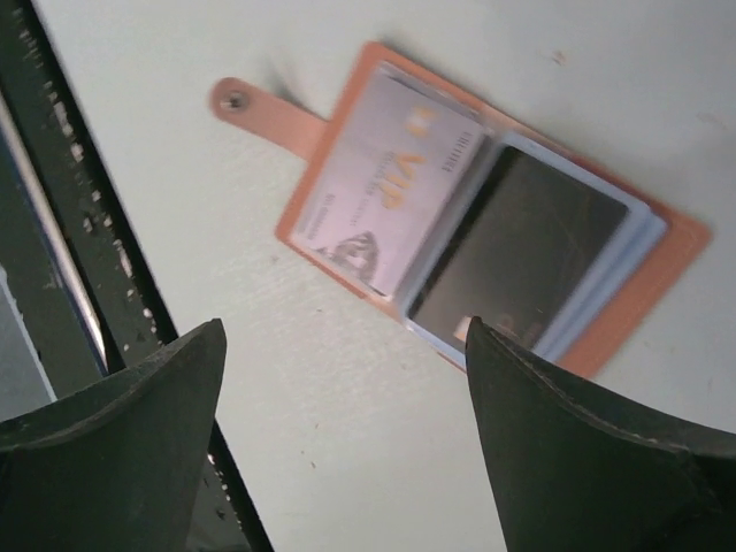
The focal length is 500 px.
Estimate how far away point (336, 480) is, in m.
0.276
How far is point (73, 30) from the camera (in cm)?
29.6
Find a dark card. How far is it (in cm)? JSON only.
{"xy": [539, 224], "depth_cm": 19.6}
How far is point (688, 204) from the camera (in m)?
0.185
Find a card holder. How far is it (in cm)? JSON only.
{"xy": [248, 108], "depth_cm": 23.8}
